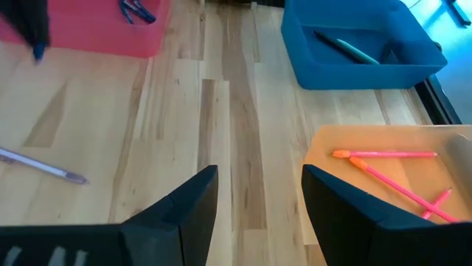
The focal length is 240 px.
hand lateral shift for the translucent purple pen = left 28 cm
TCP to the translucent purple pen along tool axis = 16 cm
